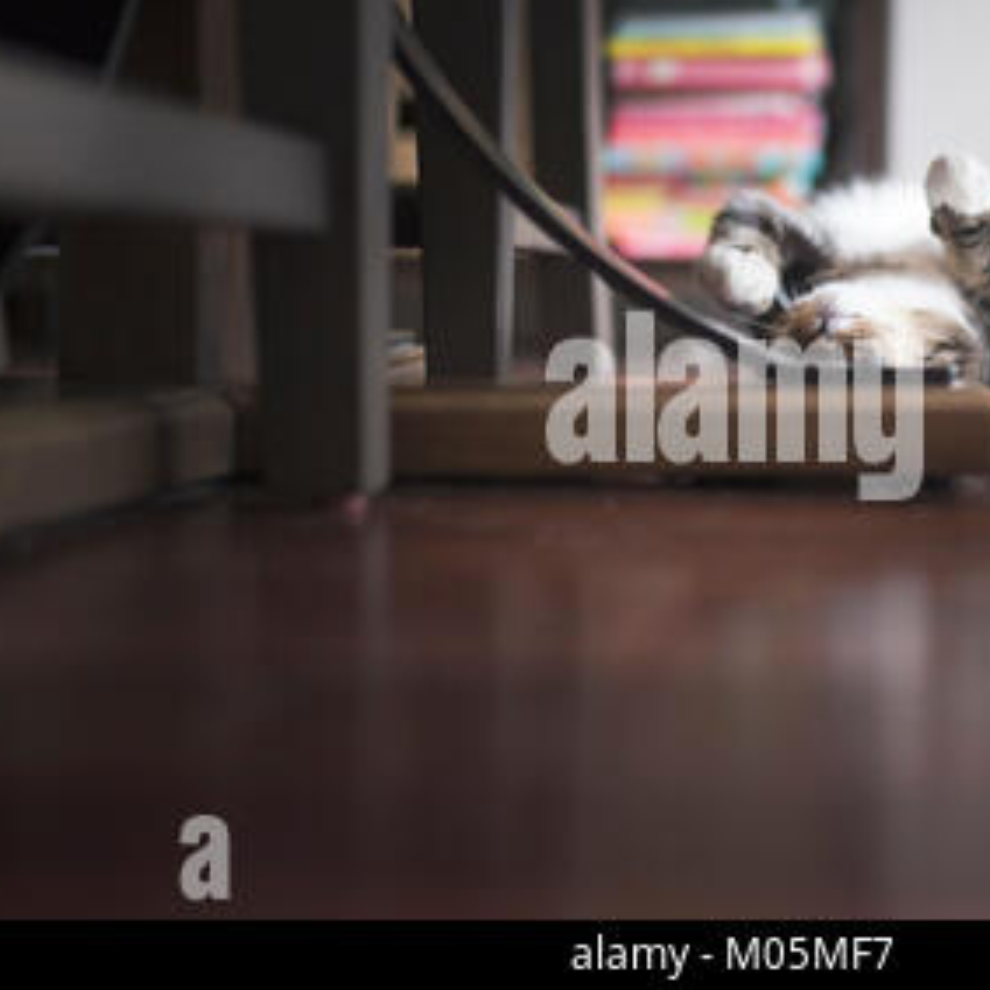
Which is at less depth: the stack of book at [708, 113] or the cat at [970, 288]?
the cat
